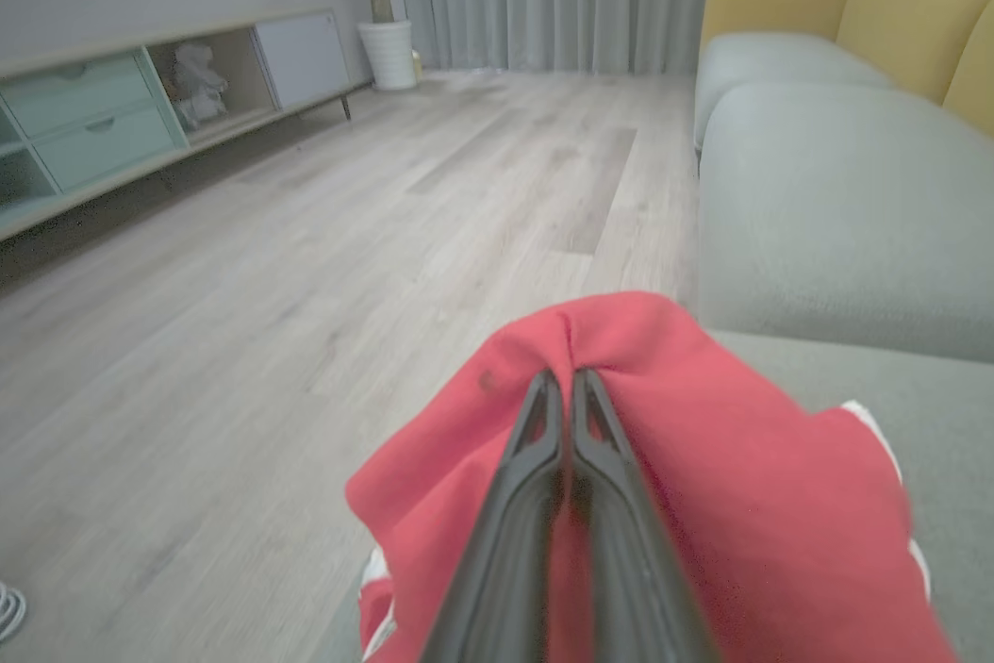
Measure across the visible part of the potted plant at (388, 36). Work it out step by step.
Physical size ≈ 29.2 cm
Edge pixels: (361, 39), (410, 34)
Size in pixels = √((410 − 361)² + (39 − 34)²) = 49 px
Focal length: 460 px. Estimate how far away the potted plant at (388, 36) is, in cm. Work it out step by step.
Depth = focal length × physical size ÷ size in pixels = 460 × 29.2 ÷ 49 = 274.1 cm
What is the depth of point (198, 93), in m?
1.734
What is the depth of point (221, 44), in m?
1.776
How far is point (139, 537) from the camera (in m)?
0.645
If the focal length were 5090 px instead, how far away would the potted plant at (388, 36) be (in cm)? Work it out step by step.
Depth = focal length × physical size ÷ size in pixels = 5090 × 29.2 ÷ 49 = 3033.2 cm
